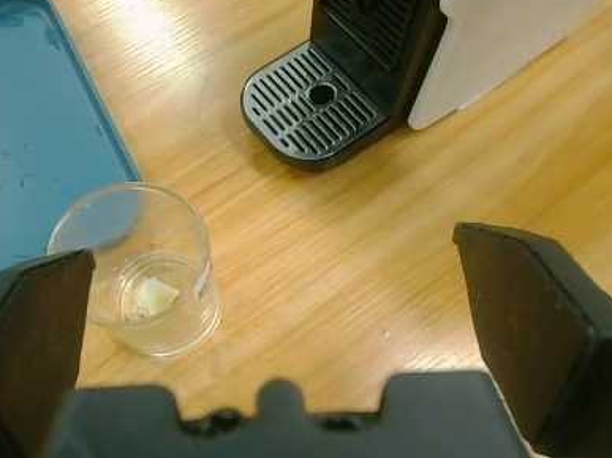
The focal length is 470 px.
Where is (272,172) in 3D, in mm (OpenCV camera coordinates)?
(-23, -38, 330)

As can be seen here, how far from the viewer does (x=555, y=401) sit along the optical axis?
82 millimetres

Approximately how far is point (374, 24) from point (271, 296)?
170 millimetres

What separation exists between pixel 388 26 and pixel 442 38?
0.030 m

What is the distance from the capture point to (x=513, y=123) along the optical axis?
36.4 cm

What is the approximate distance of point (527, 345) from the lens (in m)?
0.091

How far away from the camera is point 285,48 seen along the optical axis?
37.9cm

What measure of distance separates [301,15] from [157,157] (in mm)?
169

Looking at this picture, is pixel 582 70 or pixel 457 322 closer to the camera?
pixel 457 322

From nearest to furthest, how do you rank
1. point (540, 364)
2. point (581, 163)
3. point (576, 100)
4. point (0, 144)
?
point (540, 364), point (0, 144), point (581, 163), point (576, 100)

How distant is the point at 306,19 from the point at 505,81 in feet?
0.526

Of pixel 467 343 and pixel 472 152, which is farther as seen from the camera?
pixel 472 152

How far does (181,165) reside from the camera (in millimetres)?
327

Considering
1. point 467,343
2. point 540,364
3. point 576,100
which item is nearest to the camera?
point 540,364

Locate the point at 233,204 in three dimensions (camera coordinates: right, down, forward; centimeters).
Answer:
(-4.9, -1.6, 31.7)

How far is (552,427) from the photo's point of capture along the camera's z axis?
84 millimetres

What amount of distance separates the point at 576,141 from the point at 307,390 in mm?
266

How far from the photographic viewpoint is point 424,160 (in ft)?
1.129

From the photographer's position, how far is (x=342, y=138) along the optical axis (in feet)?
1.037

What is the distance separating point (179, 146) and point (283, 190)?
0.265 ft

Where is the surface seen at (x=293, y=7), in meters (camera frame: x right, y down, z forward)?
(-0.011, -0.176, 0.399)

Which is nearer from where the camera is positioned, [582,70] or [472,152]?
[472,152]

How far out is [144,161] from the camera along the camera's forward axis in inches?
12.82
